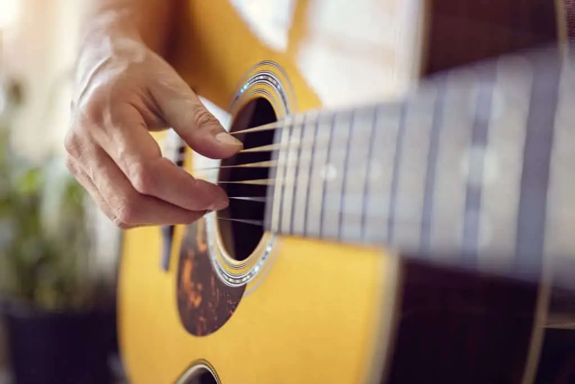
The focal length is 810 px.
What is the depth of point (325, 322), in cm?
38.8
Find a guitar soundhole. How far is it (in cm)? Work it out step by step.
Pixel: (246, 192)
Endpoints: (236, 259), (258, 99)
Size in pixels = √((258 − 236)² + (259 − 99)²) = 162 px
Actual size ≈ 9.6 cm
Depth = focal length × actual size / size in pixels = 810 × 9.6 / 162 = 48.0 cm
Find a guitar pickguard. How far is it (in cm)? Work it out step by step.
Pixel: (202, 287)
Endpoints: (191, 224), (211, 333)
Size in pixels = √((211 − 191)² + (333 − 224)²) = 111 px
Actual size ≈ 7.1 cm
Depth = focal length × actual size / size in pixels = 810 × 7.1 / 111 = 51.8 cm
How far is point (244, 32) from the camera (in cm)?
49.4
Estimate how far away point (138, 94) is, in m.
0.480
